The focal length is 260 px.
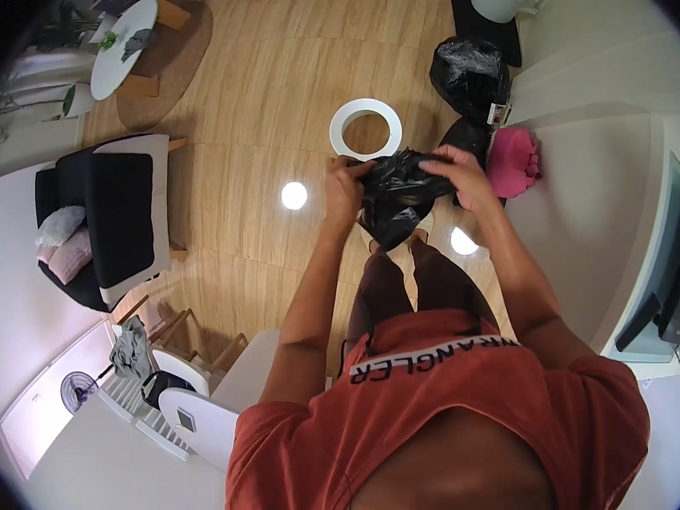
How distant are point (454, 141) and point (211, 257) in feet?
4.50

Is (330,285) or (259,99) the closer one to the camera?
(330,285)

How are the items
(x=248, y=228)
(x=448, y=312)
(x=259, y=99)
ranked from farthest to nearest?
1. (x=248, y=228)
2. (x=259, y=99)
3. (x=448, y=312)

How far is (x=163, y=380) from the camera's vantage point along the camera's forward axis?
122.4cm

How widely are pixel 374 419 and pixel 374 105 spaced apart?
2.731 ft

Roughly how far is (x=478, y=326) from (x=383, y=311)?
0.20m

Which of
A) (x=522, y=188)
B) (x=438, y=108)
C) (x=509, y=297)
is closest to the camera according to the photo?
(x=509, y=297)

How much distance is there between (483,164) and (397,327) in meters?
0.77

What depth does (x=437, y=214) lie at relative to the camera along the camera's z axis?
1.09m

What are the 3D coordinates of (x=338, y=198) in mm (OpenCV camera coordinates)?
(-3, -84, 383)

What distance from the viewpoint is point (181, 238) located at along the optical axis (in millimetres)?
1389

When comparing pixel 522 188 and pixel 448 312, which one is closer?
pixel 448 312

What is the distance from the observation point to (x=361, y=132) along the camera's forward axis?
3.412ft

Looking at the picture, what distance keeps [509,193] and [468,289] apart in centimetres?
41.6

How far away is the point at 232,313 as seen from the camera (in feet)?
4.88

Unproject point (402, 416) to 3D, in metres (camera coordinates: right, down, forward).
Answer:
(0.046, 0.122, 0.167)

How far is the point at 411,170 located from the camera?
1.202 feet

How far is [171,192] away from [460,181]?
1.56 meters

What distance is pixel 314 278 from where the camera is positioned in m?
0.38

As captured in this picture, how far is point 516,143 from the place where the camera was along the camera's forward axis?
0.64 meters

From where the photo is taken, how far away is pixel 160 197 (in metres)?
1.10

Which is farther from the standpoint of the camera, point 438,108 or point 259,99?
point 259,99

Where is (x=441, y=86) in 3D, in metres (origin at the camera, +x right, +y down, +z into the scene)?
(0.362, -0.630, 0.763)
